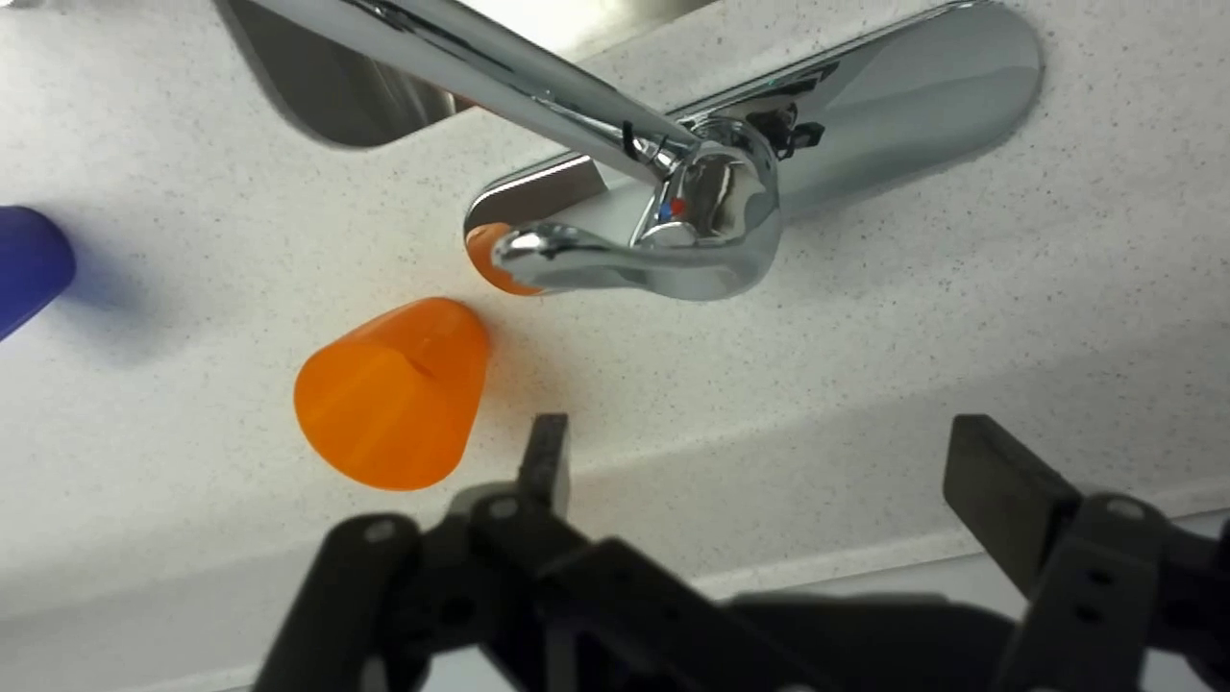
If a function returns true when its first argument is nearer the camera, does `check(the orange cup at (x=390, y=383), the long spout)` return true? no
Using the usual image convention with the origin at the top-left corner, which has a greater row index: the long spout or the orange cup? the orange cup
Assuming they are the same real size, which would fill more of this camera's frame, the orange cup or the long spout? the long spout
Scanning sideways across the image, starting from which edge, left or right, would the long spout turn up later? right
Splitting the image down the middle, would the right piece hold less or more of the long spout than the left piece? less
